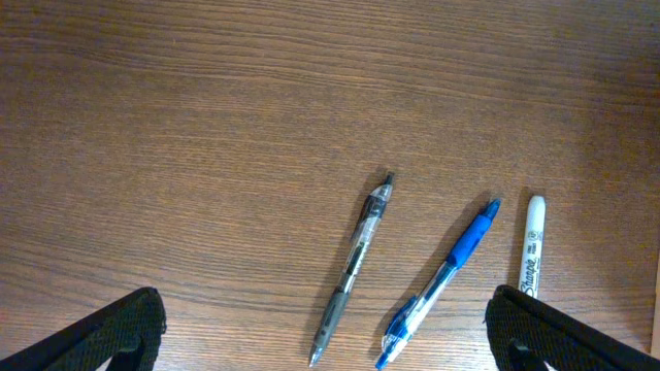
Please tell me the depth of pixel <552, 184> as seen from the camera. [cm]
24.4 cm
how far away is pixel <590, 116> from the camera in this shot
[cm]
24.7 cm
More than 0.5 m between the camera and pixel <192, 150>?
no
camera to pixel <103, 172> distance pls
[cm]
23.4 cm
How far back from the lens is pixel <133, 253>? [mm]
233 mm
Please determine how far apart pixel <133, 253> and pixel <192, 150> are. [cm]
8.2 cm
